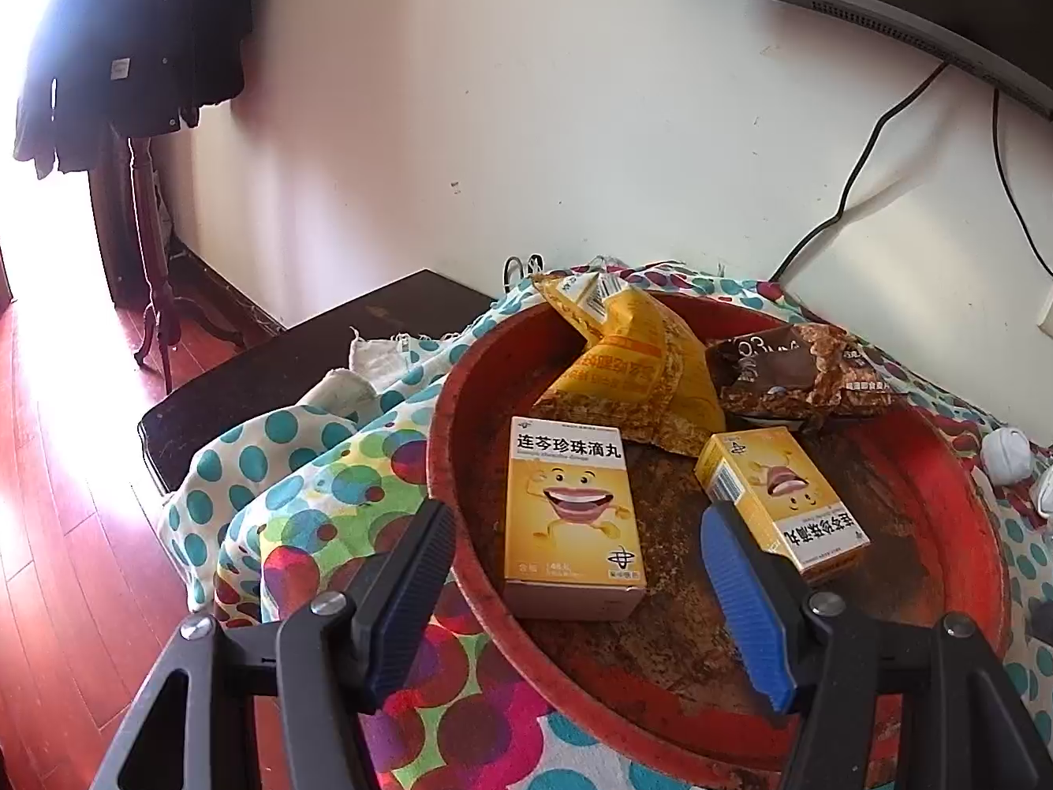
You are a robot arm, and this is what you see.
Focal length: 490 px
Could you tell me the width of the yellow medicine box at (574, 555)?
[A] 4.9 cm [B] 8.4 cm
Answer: A
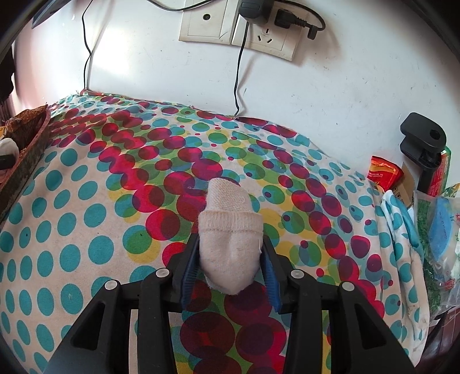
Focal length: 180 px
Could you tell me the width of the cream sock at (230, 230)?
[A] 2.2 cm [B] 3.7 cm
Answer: B
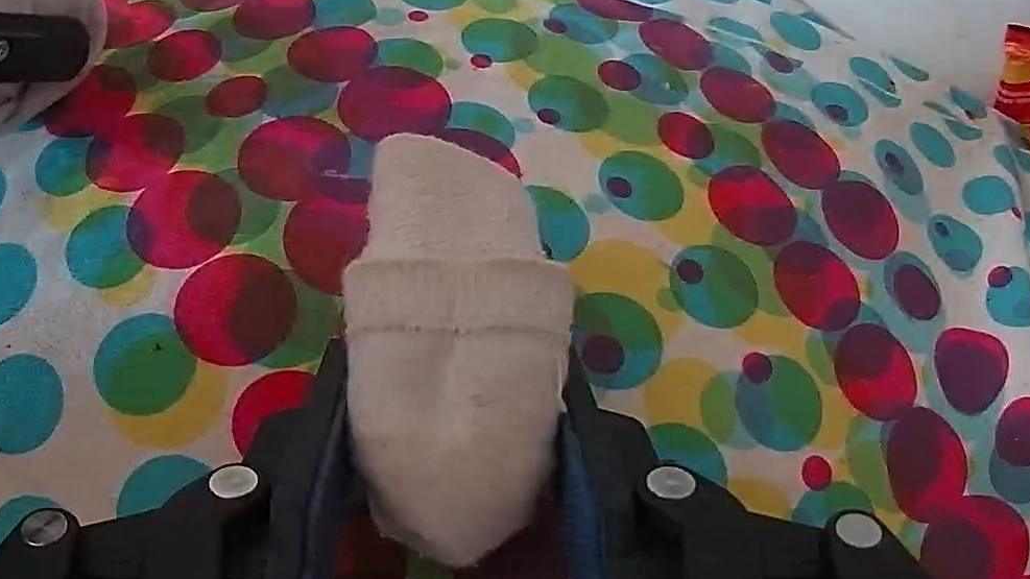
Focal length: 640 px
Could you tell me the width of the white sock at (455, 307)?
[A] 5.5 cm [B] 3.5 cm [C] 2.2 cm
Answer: B
